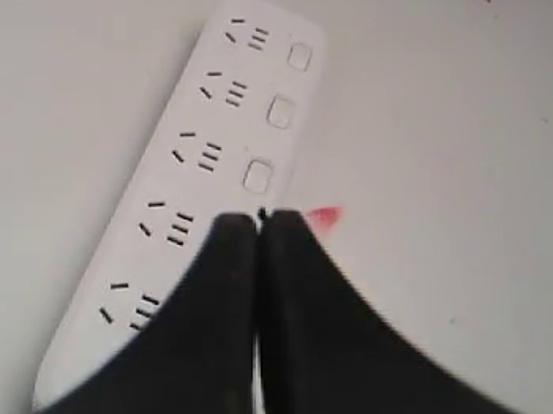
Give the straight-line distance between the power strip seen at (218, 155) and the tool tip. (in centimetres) approx 29.4cm
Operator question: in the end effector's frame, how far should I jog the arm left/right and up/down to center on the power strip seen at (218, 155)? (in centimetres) left by 1.8cm, down by 10.4cm
